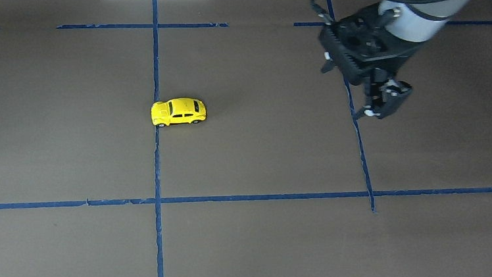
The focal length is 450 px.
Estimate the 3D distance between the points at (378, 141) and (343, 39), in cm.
42.3
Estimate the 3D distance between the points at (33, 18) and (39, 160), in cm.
33.7
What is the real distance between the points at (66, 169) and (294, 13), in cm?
60.4
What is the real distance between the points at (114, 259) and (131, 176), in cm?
15.5
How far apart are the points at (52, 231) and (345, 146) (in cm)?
57.6
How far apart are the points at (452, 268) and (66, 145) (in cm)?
74.1
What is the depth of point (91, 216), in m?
0.816
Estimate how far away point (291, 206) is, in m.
0.841
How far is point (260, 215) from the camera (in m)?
0.830
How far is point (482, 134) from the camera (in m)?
0.923
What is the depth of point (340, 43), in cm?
54.3
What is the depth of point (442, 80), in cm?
97.0
